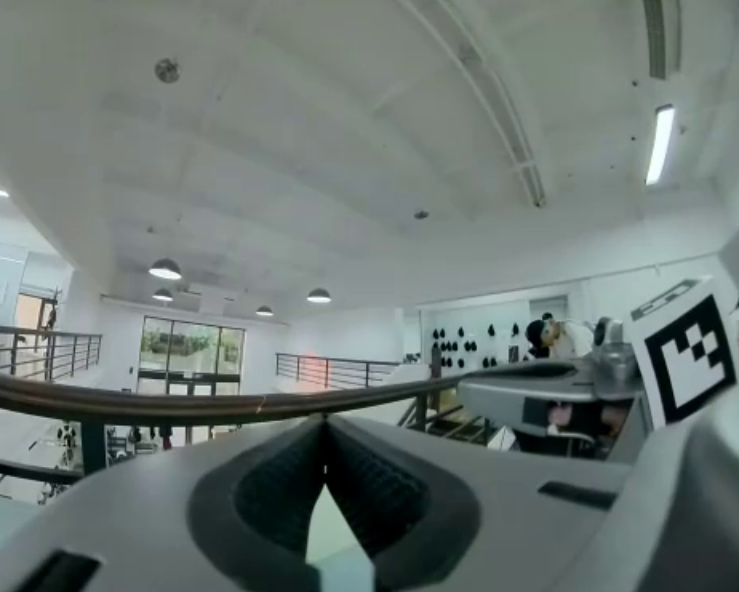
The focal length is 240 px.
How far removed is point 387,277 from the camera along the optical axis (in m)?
5.449

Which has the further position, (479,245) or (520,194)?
(479,245)

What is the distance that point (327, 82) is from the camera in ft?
6.392

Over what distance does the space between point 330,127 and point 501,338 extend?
557.4cm

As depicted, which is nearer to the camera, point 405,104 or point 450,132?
point 405,104

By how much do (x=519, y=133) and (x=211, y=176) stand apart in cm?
411.4

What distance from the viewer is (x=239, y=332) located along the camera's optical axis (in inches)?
278.13

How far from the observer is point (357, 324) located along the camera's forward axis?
20.296ft

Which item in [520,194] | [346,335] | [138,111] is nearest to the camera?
[138,111]

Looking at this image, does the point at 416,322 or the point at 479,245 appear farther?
the point at 416,322

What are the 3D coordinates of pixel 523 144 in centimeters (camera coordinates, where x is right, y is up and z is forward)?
(185.8, 171.4, 240.9)

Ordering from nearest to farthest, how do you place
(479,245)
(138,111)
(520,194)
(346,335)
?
(138,111), (520,194), (479,245), (346,335)

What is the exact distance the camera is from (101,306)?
4120mm

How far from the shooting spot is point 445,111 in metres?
2.335

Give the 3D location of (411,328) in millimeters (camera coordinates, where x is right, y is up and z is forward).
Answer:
(1129, -863, 6435)

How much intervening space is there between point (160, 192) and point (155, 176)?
1.347 ft

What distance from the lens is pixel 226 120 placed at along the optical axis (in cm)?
217.3

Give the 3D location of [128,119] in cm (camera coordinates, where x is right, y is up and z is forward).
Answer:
(-280.5, 225.1, 162.5)

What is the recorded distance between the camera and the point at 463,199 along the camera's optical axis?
12.972 ft

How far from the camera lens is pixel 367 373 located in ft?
18.403

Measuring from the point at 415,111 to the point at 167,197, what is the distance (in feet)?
13.357

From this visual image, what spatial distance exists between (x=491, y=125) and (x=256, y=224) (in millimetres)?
4147

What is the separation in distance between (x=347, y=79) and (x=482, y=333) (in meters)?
5.783
